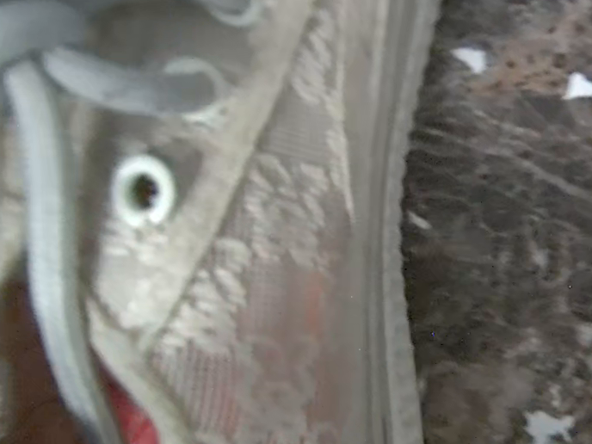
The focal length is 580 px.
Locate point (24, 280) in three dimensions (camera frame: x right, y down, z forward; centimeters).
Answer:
(-4.0, 0.9, 10.6)

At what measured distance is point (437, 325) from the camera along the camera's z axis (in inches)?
5.64

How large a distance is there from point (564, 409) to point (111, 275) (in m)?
0.103

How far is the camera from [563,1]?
13.3 cm

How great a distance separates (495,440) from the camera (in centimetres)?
13.7

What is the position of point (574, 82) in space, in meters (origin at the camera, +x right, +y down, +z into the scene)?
(0.068, -0.033, 0.132)

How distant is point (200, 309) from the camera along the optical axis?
10.4 cm

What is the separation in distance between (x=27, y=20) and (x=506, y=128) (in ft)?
0.320

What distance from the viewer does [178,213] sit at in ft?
0.343

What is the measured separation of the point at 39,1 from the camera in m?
0.096

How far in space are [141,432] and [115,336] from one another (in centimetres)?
1.5

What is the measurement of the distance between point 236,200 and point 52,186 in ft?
0.084

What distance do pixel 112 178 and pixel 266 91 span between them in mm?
28

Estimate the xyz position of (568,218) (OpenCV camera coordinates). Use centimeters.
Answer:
(6.7, -0.1, 13.2)

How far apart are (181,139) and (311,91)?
2.3cm

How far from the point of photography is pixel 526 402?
13.4cm

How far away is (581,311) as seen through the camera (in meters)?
0.130

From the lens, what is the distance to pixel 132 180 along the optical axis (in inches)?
4.13
